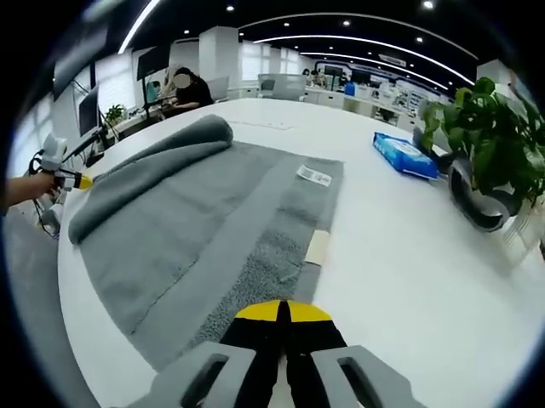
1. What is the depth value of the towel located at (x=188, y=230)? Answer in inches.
It's about 6.5 in away.
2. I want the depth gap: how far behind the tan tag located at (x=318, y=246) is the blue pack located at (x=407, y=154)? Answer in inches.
Close to 4.6 in.
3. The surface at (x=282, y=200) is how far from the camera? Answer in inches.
That's 8.0 in.
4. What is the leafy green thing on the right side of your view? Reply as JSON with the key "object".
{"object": "plant"}
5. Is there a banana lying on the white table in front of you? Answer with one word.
No
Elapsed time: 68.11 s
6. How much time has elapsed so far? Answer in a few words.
68.11 seconds
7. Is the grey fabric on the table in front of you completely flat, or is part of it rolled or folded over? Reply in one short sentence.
Part of it is rolled or folded over along one side.
